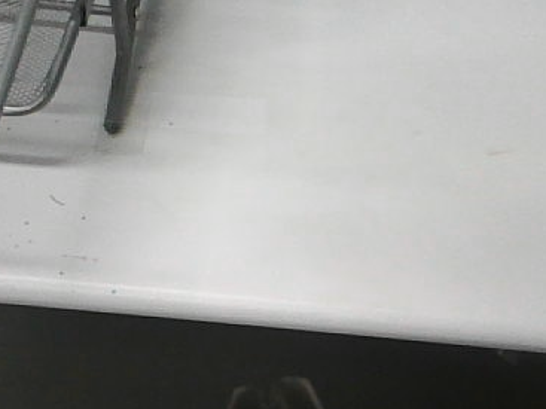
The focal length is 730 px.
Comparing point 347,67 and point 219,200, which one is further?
point 347,67

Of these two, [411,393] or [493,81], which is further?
[411,393]

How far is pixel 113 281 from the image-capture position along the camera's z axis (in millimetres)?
408

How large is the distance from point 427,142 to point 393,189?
0.045 metres

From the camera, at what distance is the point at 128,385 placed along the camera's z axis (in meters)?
1.113

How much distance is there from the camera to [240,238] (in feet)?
1.397

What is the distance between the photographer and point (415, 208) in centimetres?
44.1

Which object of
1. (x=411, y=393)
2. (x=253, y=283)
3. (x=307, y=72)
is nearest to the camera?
(x=253, y=283)

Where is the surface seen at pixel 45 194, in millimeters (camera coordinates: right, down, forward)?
(-136, -6, 439)

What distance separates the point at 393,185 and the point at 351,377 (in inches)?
27.86

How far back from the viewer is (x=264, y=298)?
1.330 feet

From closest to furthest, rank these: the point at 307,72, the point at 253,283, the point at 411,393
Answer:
the point at 253,283
the point at 307,72
the point at 411,393

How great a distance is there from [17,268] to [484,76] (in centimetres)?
32.4

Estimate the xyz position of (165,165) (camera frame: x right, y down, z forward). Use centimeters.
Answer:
(-6.6, -2.4, 45.3)

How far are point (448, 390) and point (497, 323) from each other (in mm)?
745

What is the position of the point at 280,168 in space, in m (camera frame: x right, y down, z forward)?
(0.005, -0.022, 0.454)

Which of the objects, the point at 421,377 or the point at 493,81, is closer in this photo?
the point at 493,81

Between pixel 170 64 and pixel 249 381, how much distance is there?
28.06 inches

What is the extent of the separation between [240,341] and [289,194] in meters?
0.686

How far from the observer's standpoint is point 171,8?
52.8 centimetres

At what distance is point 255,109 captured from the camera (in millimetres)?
480

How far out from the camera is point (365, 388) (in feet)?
3.600

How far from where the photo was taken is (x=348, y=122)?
1.564 feet
